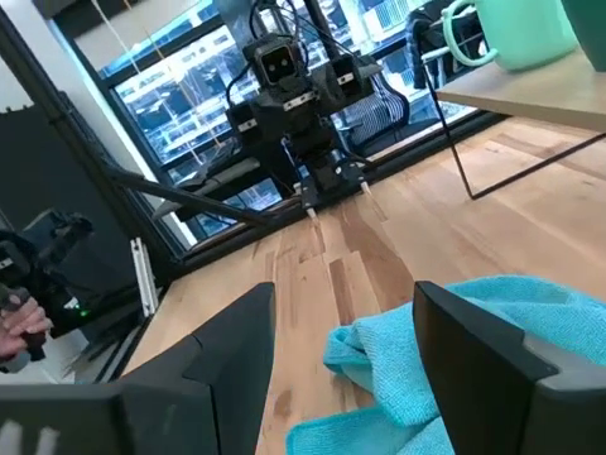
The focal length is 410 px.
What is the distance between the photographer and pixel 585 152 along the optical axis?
491 millimetres

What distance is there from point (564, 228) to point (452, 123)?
0.453 meters

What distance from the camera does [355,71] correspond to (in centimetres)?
57.0

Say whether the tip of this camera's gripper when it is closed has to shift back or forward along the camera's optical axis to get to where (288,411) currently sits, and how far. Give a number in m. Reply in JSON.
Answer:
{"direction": "forward", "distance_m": 0.240}

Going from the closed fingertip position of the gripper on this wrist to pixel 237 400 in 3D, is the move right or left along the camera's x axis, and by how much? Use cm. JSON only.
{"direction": "left", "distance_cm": 2.3}

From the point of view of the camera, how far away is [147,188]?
0.745 meters

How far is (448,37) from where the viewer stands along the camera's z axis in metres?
0.362

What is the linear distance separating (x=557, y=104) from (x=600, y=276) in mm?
148

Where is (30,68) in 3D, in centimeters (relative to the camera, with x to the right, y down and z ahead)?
(-44.0, -25.6, 66.4)

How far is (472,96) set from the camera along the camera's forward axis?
1.223 ft

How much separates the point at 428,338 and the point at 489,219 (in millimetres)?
416

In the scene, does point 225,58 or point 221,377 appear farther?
point 225,58

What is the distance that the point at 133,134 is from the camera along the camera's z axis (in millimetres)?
3458

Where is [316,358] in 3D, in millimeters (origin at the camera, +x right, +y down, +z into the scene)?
(13, 126, 395)

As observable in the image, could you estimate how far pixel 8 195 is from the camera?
9.187ft

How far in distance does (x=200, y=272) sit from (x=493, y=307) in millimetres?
593

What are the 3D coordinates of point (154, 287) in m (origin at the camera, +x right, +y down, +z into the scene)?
(-0.289, 0.117, 0.802)

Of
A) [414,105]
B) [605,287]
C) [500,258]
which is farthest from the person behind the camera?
[414,105]

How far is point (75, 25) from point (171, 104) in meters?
0.902

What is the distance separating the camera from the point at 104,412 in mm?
34

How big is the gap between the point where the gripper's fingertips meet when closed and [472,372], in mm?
40

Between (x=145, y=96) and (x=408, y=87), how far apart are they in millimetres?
2249

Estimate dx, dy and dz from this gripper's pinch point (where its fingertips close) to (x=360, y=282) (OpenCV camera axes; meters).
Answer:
(0.055, 0.045, 0.369)

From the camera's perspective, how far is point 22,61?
0.657m

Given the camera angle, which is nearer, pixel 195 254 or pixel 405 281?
pixel 405 281

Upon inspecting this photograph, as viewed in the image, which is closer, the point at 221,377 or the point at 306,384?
the point at 221,377

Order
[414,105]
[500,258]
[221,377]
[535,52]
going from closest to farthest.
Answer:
1. [221,377]
2. [535,52]
3. [500,258]
4. [414,105]
